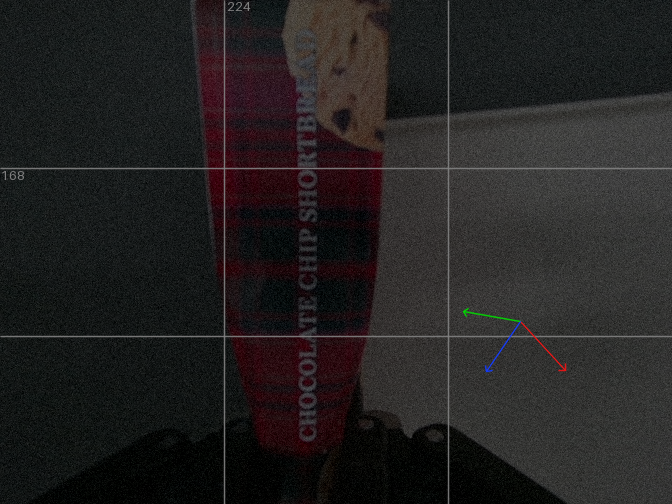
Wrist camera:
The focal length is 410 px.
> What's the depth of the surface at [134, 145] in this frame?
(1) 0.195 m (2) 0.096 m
(1) 0.195 m
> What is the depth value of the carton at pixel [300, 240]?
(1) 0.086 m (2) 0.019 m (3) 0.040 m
(1) 0.086 m
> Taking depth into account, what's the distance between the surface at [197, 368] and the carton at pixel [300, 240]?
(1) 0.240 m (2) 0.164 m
(2) 0.164 m
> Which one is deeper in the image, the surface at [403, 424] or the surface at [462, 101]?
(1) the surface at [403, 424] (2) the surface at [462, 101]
(1) the surface at [403, 424]
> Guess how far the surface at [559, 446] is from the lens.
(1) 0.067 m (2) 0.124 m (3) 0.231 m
(3) 0.231 m
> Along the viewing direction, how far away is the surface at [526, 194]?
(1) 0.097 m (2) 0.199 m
(2) 0.199 m
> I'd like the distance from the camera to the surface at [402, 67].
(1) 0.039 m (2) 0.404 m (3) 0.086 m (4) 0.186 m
(4) 0.186 m
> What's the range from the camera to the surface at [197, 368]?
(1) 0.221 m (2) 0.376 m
(1) 0.221 m
